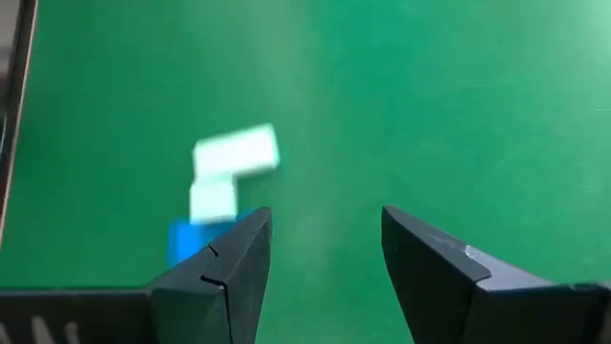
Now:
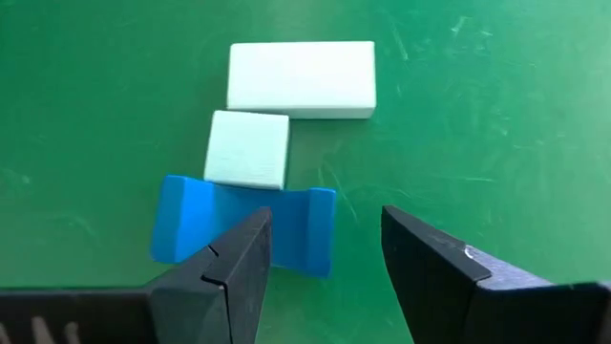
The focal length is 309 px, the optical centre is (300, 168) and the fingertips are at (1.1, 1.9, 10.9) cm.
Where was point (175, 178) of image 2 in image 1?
[172, 222]
